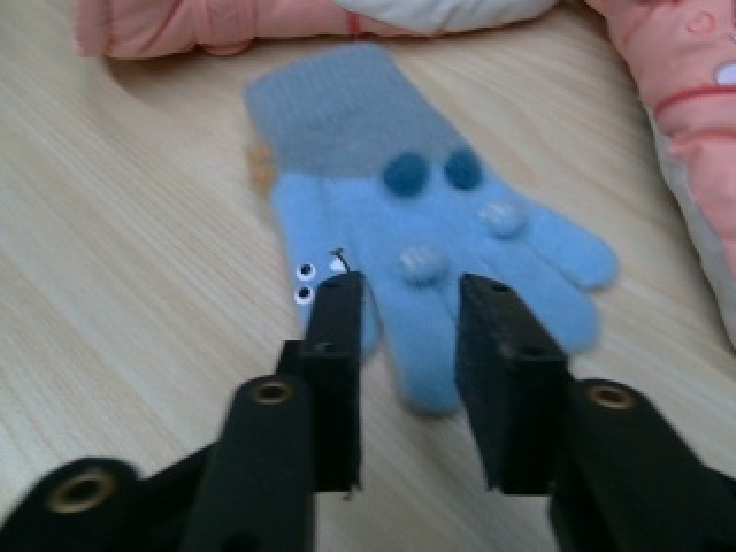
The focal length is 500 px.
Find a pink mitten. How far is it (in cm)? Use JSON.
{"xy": [125, 28], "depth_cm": 16.6}
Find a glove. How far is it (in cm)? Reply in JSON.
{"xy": [392, 205], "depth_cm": 15.6}
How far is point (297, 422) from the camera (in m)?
0.064
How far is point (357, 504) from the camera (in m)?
0.121
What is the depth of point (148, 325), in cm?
14.5
